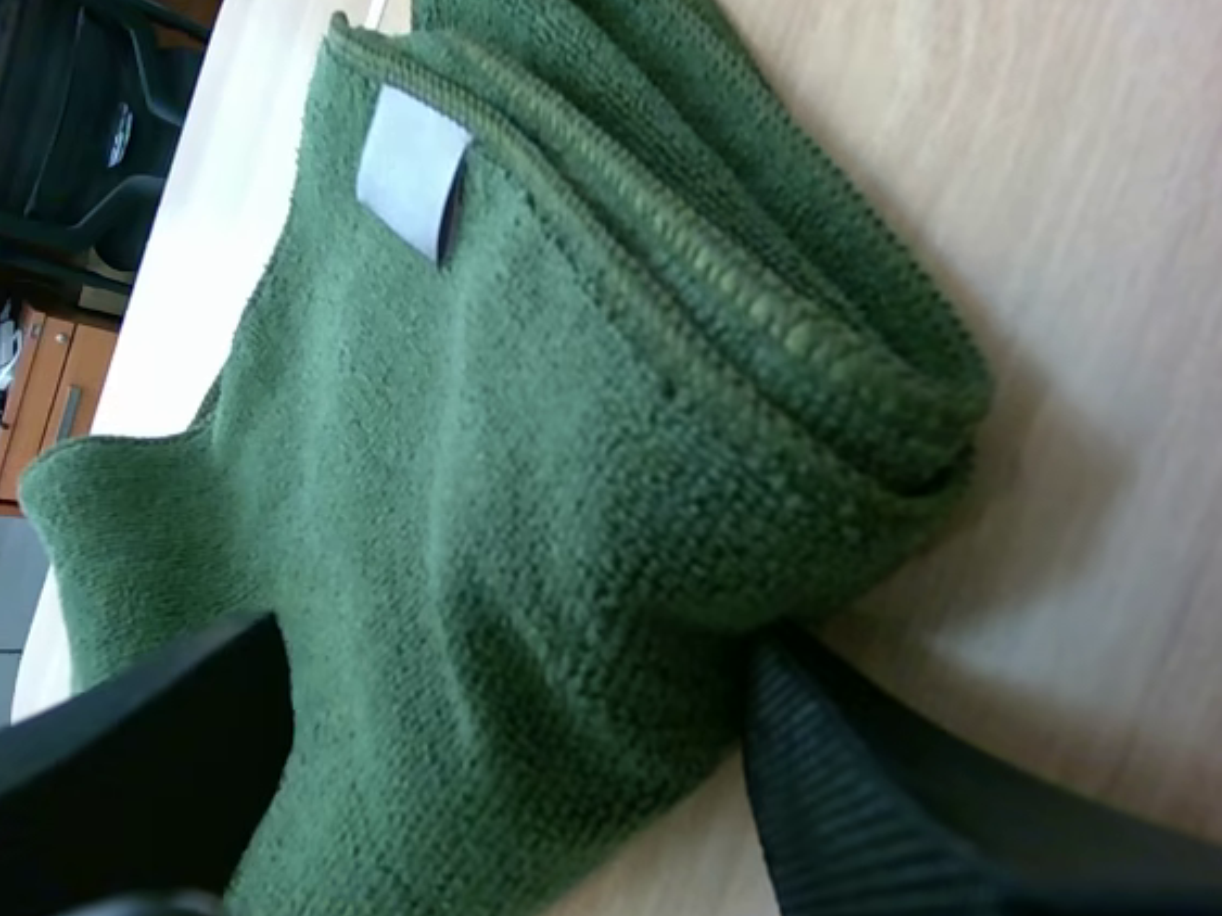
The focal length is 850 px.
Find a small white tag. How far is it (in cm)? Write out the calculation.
Location: (415, 144)
Edge pixels: (393, 230), (427, 104)
Size in the image = sqrt((427 - 393)^2 + (230 - 104)^2) = 131 px
Physical size: about 2.4 cm
Distance = focal length * physical size / size in the image = 850 * 2.4 / 131 = 15.6 cm
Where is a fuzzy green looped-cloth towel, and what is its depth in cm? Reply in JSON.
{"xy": [522, 478], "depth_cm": 11.4}
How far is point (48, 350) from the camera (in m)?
1.795
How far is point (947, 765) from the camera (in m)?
0.073
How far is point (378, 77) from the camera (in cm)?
16.2
